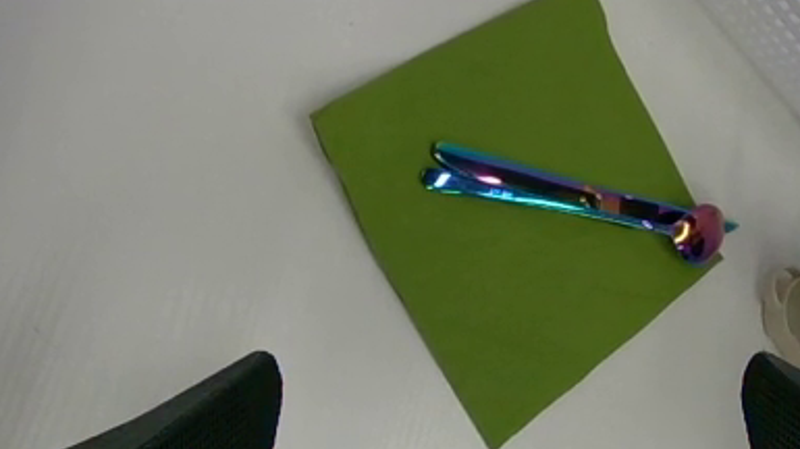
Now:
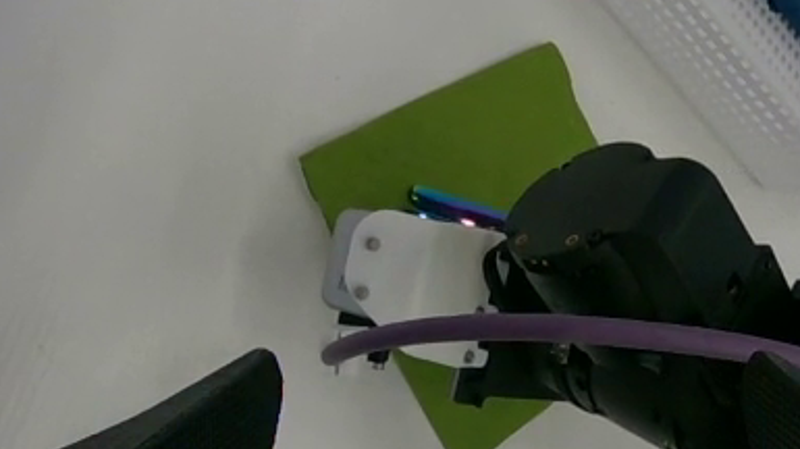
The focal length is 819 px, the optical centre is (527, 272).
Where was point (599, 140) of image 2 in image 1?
[637, 87]
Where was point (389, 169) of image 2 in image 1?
[409, 124]
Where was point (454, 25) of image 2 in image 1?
out of view
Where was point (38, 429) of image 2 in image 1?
[38, 416]
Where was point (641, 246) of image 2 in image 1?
moved
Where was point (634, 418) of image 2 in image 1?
moved
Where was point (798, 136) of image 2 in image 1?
out of view
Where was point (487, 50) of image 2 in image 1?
out of view
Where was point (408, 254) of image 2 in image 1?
moved
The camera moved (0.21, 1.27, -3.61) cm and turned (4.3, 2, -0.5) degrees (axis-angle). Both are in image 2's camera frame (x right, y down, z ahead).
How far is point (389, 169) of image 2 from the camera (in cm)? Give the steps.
Same point in image 1: (409, 124)
Lens distortion: small
Without the rotation = (409, 124) rotated by (-4.3, -2, 0.5) degrees = (382, 185)
Parallax in y = 185 - 169 = 16 px
Pixels from centre = 185 - 272 = -87 px
Depth = (focal length * move down - pixels from centre * move ahead) / parallax = (819 * 1.27 - (-87) * (-3.61)) / 16 = (1040.13 - 314.07) / 16 = 726.06 / 16 = 45.4 cm
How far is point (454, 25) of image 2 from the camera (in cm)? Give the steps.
Same point in image 1: out of view, so can't triangulate
Depth ≈ 50.0 cm
